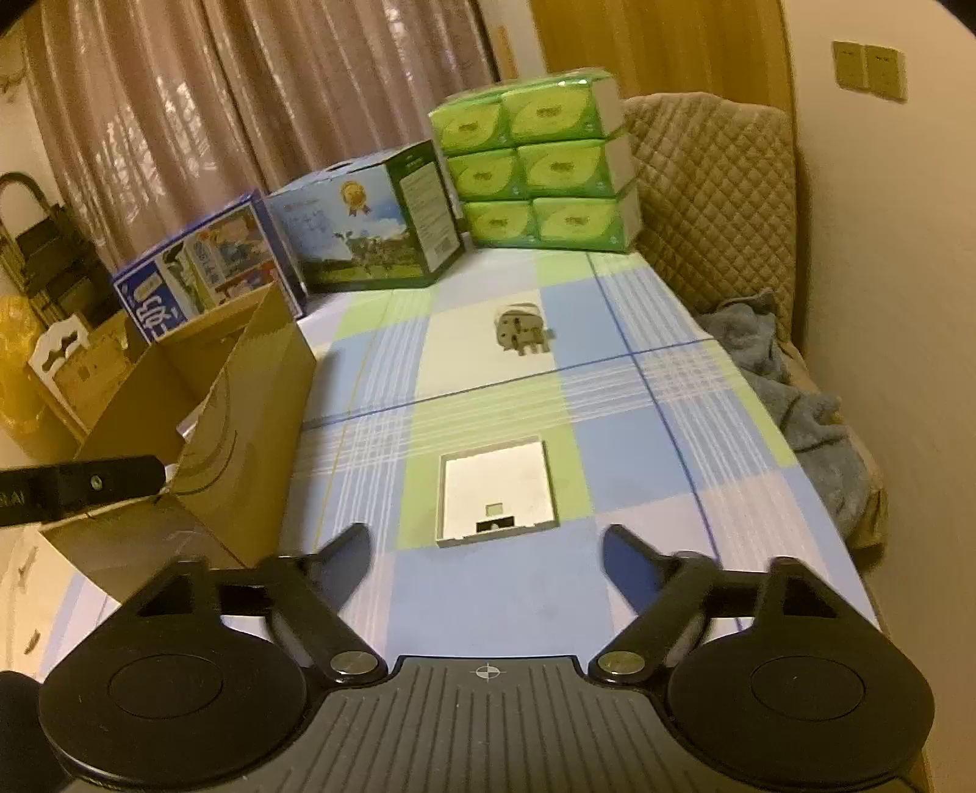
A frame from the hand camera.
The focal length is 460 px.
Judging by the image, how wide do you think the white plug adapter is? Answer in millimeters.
About 52 millimeters
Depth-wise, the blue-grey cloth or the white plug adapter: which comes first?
The white plug adapter
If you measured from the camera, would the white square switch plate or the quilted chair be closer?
The white square switch plate
